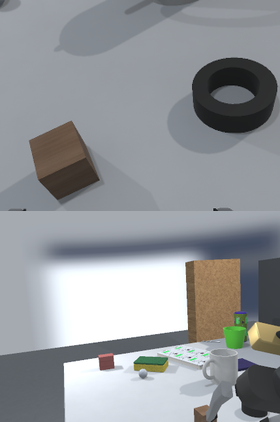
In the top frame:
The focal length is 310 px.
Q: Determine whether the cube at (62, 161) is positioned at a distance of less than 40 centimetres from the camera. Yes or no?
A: Yes.
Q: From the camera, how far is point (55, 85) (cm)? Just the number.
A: 27.1
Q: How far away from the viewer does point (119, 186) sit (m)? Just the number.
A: 0.201
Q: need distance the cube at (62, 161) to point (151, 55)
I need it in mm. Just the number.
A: 132
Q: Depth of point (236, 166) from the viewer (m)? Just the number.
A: 0.199
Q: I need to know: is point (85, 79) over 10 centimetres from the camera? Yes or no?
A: Yes.
